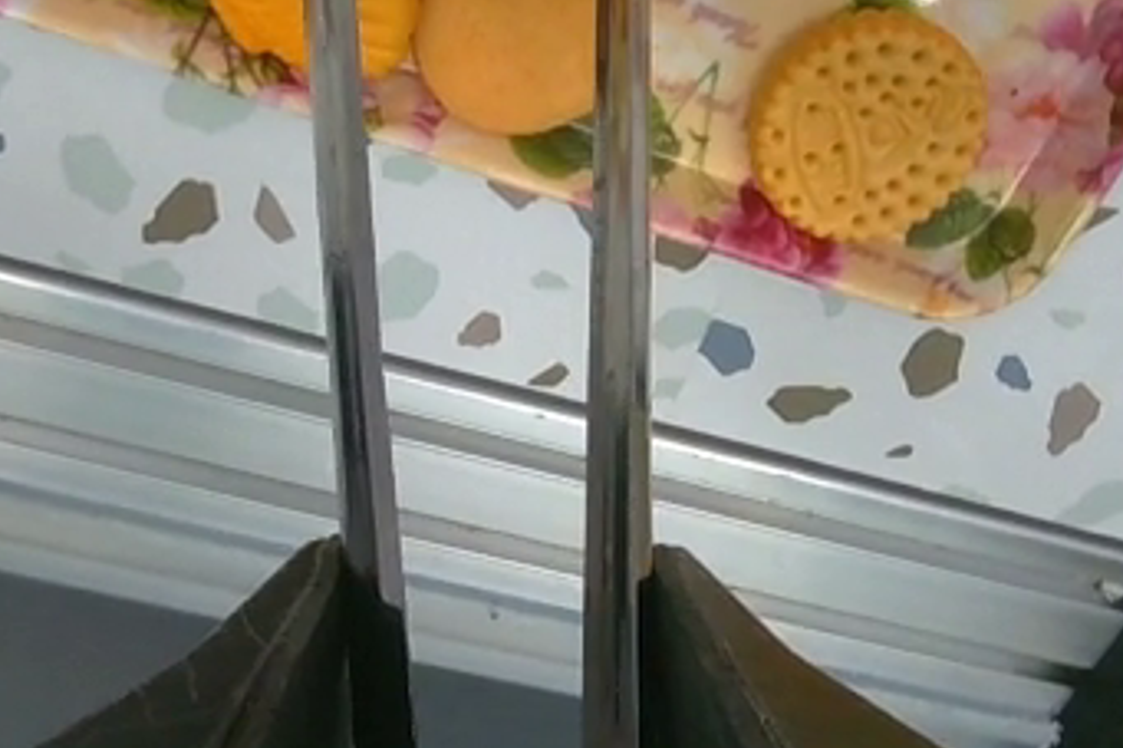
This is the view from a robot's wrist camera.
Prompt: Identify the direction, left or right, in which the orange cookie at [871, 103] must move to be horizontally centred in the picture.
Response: left

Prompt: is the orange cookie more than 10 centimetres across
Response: no

